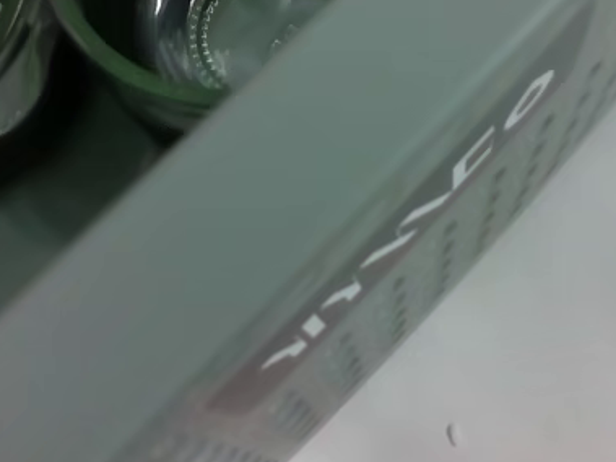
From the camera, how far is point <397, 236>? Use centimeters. Around 11.1 centimeters.
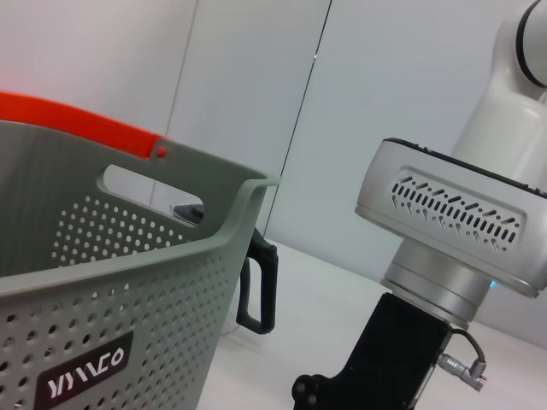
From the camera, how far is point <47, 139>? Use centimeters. Around 46.0 centimeters.
